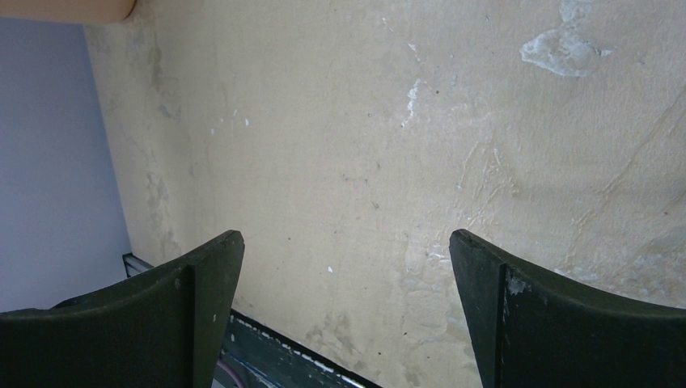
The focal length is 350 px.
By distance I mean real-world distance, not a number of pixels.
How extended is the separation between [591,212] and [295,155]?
219 mm

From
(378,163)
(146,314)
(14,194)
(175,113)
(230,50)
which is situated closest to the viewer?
(146,314)

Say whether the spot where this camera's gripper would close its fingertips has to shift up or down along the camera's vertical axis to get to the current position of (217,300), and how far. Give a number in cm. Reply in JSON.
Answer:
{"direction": "down", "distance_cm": 1.9}

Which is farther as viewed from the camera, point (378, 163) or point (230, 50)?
point (230, 50)

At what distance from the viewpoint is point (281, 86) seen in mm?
298

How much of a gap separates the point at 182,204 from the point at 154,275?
1.423 feet

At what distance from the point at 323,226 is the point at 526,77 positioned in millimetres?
189

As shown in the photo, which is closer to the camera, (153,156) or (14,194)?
(153,156)

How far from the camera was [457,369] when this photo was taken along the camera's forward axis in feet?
0.79

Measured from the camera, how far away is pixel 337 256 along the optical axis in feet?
0.97

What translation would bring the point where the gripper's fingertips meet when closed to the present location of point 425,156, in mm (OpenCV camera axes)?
(50, -43, 72)

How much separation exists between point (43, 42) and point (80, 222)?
32.9 cm

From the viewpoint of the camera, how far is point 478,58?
0.19 meters

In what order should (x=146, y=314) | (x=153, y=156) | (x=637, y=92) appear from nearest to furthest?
(x=146, y=314), (x=637, y=92), (x=153, y=156)

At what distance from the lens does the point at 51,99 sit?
0.62m

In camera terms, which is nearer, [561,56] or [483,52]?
[561,56]

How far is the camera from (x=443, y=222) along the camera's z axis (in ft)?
0.73

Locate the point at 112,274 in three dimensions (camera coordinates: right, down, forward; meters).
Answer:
(-0.496, 0.158, 0.721)

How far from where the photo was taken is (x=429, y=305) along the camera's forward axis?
24.4 cm

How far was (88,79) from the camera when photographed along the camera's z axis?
652mm

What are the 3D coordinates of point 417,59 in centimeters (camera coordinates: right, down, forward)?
(4.2, -8.5, 21.1)

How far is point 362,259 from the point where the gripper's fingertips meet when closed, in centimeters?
13.3

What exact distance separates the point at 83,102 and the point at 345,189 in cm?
64.7

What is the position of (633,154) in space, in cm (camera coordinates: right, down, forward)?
(12.6, -2.0, 15.3)

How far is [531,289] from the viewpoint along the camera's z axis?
0.274ft

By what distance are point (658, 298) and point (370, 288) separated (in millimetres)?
176

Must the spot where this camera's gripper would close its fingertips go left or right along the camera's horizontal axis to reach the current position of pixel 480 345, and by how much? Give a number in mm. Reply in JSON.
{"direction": "right", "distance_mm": 46}
